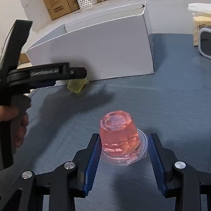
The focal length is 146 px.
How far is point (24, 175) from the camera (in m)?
0.059
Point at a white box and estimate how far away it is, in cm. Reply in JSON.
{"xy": [102, 50], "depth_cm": 25.9}
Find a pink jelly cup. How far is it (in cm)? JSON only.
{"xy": [119, 135], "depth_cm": 12.6}
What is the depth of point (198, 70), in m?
0.256
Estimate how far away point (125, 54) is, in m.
0.260
